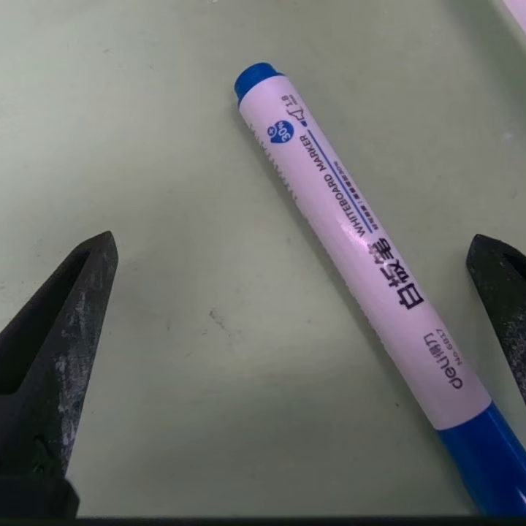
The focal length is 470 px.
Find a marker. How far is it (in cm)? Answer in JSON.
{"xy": [356, 248], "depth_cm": 11.8}
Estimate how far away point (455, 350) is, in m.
0.11
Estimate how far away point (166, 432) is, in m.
0.13
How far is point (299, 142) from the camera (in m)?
0.12
